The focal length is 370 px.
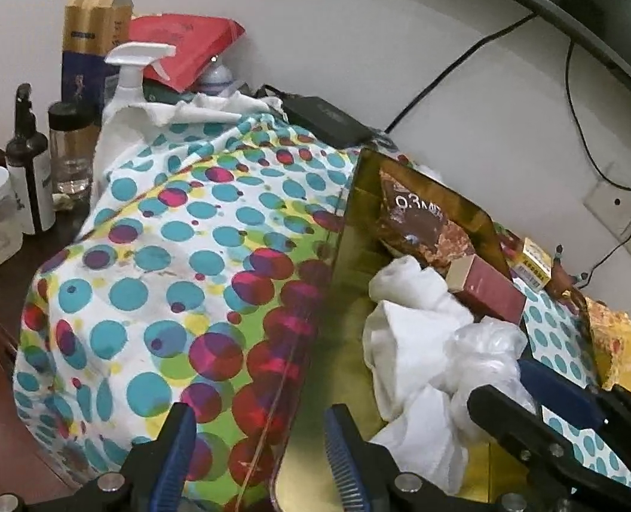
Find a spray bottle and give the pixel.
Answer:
(134, 69)

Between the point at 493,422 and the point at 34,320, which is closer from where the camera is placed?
the point at 493,422

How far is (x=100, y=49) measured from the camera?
1.180 ft

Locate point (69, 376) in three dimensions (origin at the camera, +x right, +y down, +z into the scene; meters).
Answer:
(-0.152, 0.071, 0.181)

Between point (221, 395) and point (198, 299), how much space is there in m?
0.07

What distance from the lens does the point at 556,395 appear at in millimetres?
146

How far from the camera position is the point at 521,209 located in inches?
19.65

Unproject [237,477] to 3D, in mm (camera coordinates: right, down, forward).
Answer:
(-35, 106, 149)

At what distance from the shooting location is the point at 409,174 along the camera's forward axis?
1.206ft

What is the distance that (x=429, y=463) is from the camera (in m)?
0.14

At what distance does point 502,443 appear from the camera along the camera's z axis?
0.393ft

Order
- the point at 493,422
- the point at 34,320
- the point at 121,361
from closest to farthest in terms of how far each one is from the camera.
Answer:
the point at 493,422 < the point at 121,361 < the point at 34,320

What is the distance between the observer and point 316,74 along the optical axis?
20.85 inches

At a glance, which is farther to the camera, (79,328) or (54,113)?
(54,113)

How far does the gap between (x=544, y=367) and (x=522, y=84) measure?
430 millimetres

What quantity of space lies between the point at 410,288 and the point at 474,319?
0.06 metres

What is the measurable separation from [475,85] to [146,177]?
0.44 metres

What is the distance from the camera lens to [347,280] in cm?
27.4
